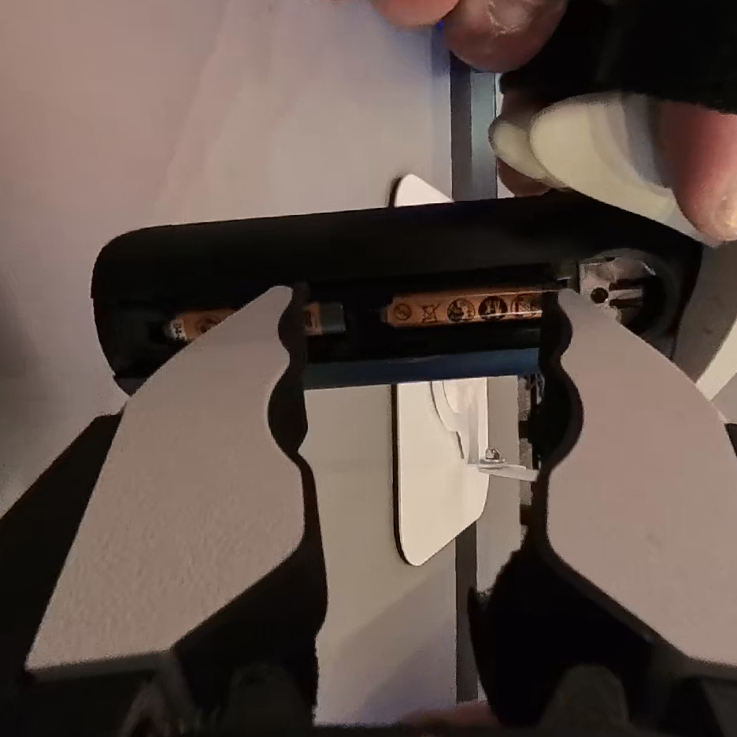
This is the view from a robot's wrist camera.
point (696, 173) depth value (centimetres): 10
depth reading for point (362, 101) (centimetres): 32
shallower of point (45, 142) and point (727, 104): point (727, 104)
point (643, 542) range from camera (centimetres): 7
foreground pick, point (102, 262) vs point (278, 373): point (278, 373)
